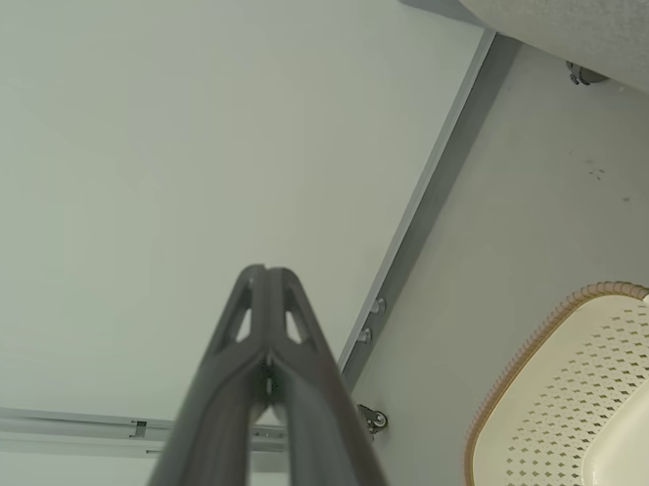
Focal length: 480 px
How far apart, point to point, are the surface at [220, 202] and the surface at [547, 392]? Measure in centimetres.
approximately 54.1 centimeters

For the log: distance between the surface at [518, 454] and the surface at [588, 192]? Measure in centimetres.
approximately 32.7 centimeters

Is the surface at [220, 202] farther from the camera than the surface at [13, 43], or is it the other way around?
the surface at [220, 202]

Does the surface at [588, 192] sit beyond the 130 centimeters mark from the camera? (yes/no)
no

